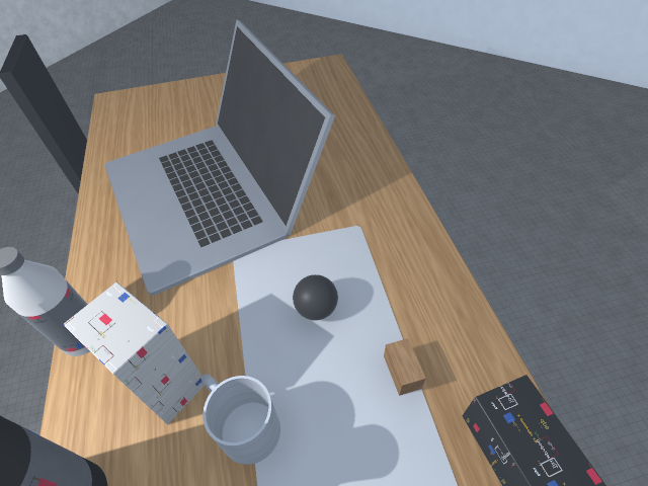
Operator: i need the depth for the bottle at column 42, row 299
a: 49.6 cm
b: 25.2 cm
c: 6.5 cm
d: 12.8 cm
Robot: a
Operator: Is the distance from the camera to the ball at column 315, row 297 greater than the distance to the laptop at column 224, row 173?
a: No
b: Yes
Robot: a
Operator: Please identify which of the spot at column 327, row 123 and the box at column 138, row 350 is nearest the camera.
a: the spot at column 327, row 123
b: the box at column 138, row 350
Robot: b
